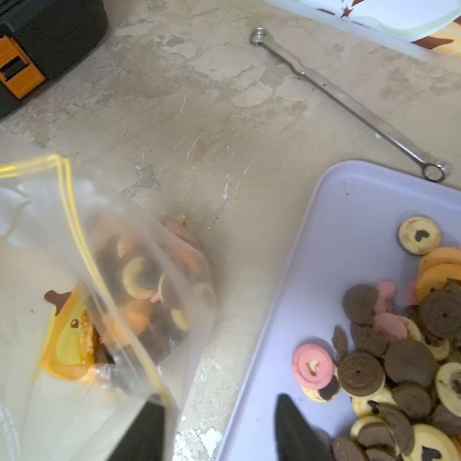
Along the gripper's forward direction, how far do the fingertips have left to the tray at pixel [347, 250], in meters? 0.155
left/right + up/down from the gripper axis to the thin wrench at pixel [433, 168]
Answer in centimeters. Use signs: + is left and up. -18.5, 3.8
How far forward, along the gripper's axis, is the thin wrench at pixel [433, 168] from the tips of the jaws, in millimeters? 187
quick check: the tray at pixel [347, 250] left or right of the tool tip right
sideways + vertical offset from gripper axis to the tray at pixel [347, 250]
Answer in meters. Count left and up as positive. -0.109, -0.020
